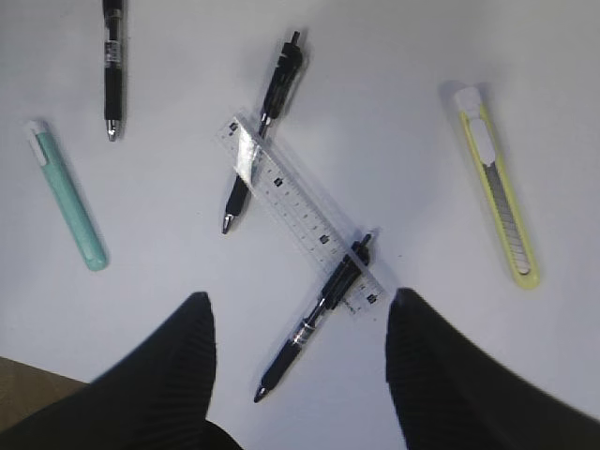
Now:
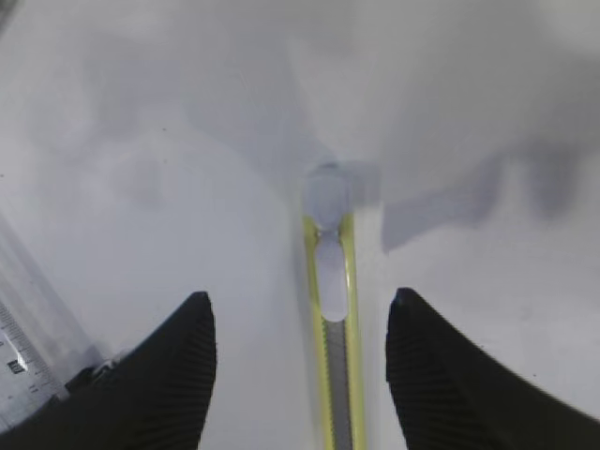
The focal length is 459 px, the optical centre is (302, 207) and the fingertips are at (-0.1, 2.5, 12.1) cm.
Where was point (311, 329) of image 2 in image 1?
[476, 172]
